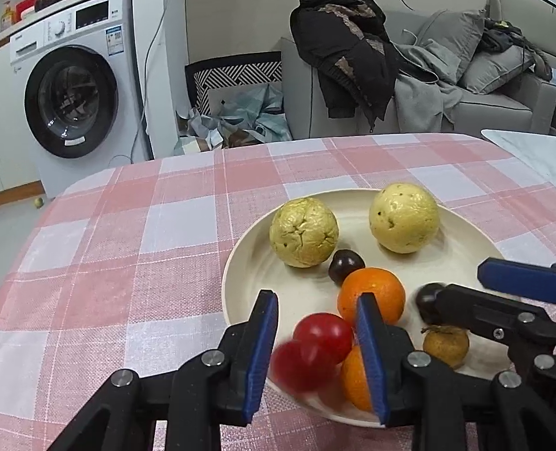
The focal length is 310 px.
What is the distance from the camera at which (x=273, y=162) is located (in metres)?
0.389

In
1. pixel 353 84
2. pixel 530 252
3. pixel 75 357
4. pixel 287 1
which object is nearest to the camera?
pixel 75 357

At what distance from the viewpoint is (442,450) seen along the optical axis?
43mm

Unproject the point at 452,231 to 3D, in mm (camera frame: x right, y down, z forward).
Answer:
(156, 6, 243)

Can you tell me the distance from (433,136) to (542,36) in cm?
291.5

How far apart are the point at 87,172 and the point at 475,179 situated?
145.9 cm

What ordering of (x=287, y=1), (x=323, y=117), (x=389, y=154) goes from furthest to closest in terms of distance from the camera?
(x=287, y=1) → (x=323, y=117) → (x=389, y=154)

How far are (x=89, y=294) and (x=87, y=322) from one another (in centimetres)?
3.1

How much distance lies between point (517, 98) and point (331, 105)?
1.294 meters

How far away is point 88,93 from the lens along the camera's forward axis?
3.707 feet

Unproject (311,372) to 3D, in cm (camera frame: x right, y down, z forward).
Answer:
(1.6, 7.7, 14.6)

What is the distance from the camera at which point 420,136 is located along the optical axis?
462 millimetres

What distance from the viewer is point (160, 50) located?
1.062 m

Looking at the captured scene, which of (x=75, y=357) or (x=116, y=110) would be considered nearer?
(x=75, y=357)

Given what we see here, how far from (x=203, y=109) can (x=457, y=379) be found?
6.539ft

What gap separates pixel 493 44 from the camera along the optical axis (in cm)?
123.9

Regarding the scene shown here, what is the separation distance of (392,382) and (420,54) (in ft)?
5.414

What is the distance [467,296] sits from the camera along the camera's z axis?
13.3cm

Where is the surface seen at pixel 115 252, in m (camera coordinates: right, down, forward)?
(-0.159, 0.026, 0.268)

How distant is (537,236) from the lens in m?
0.247

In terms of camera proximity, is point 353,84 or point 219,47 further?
point 219,47

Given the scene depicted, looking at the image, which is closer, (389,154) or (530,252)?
(530,252)

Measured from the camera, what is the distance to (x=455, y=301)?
0.458ft
